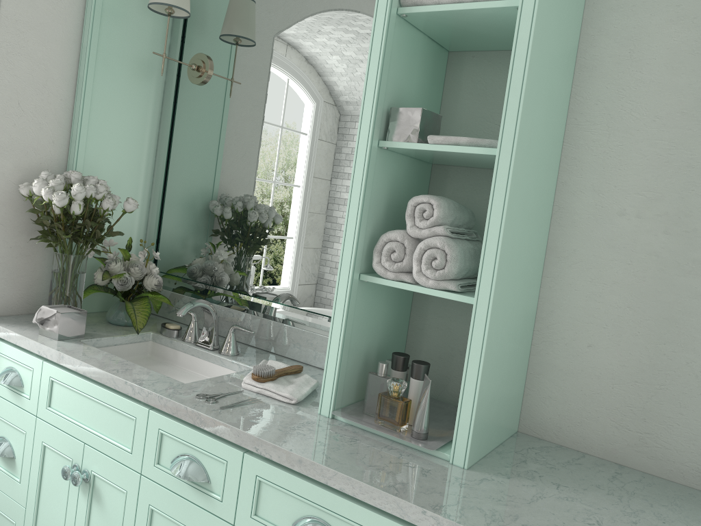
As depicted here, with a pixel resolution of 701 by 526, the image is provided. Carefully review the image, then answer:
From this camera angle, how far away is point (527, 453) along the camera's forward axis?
71.2 inches

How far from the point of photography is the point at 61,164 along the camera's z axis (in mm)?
2656

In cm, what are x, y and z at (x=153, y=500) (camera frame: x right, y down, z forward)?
(-61, 81, 188)

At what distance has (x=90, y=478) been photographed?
2050 mm

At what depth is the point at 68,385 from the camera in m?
2.14

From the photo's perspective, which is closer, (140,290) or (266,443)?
(266,443)

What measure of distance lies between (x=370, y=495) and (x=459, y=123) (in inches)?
50.3

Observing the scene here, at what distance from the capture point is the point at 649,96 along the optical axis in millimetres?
1816

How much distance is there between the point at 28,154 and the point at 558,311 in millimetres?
2172

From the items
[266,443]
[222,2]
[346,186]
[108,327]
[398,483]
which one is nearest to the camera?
[398,483]

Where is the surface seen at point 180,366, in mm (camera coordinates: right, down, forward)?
(-709, 536, 2528)

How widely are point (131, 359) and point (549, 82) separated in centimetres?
195

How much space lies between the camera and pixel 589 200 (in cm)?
190

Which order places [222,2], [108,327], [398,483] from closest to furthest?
1. [398,483]
2. [108,327]
3. [222,2]

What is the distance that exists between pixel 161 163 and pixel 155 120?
209 millimetres

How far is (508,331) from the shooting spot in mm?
1755

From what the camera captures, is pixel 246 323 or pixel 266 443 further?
pixel 246 323

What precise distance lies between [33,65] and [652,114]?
2.33 m

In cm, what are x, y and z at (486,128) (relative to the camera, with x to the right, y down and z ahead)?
(47, -38, 209)

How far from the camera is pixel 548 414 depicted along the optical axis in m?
1.94

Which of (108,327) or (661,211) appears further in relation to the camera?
(108,327)

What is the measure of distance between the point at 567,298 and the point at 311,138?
1.19 meters

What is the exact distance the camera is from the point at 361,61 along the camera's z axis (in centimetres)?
237
